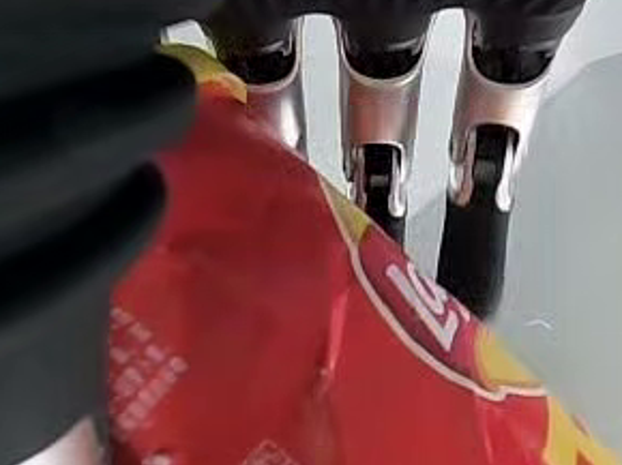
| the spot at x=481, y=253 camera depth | 15.5 centimeters |
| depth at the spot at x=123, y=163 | 6.5 centimeters |
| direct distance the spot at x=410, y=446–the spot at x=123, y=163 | 5.9 centimeters |
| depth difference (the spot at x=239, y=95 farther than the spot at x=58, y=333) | 5.8 centimeters |
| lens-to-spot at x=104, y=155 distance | 6.3 centimeters |
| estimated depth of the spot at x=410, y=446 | 9.8 centimeters |
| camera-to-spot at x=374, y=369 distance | 10.0 centimeters |
